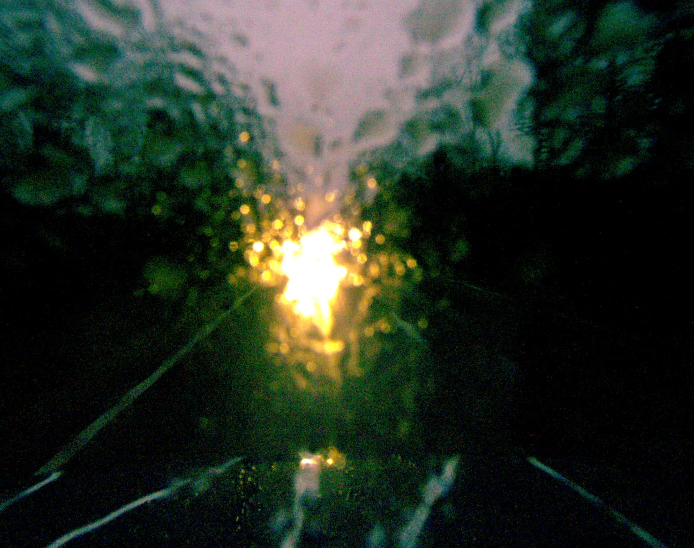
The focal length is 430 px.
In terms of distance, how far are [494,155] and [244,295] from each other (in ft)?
115

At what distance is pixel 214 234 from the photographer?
36.6 metres

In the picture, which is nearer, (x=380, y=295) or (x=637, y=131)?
(x=380, y=295)

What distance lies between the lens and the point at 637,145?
17.9m

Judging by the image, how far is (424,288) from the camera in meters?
13.5

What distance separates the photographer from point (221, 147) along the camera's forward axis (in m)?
38.5

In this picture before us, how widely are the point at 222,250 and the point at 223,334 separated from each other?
98.9 ft

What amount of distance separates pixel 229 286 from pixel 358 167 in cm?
6544

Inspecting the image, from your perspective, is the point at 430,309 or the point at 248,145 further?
the point at 248,145

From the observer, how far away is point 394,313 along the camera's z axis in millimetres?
9160

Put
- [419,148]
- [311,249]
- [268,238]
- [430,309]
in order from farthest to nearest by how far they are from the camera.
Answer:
[268,238]
[419,148]
[311,249]
[430,309]

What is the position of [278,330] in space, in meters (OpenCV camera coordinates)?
(-1.21, 1.00, 7.57)

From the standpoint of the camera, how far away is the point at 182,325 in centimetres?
850

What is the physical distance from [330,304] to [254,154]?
1655 inches

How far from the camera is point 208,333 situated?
7471 mm

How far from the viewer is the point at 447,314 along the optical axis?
920cm

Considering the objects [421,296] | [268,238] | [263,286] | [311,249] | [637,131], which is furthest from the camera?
[268,238]

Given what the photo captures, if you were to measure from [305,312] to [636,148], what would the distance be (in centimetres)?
1641

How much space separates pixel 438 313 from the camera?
9189 mm

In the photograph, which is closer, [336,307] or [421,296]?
[336,307]

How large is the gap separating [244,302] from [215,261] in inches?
826

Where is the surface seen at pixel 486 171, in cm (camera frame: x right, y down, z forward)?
(1330, -981, 4119)

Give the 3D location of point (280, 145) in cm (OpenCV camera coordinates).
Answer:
(-934, -1806, 5846)
